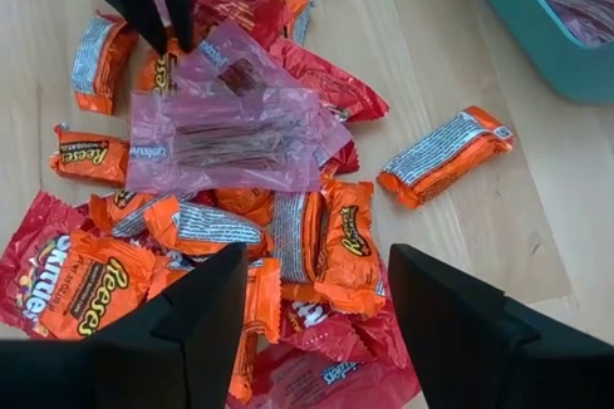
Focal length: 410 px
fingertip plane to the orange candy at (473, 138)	12.5cm
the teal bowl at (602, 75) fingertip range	18.9cm
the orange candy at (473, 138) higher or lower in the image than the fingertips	higher
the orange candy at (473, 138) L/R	right
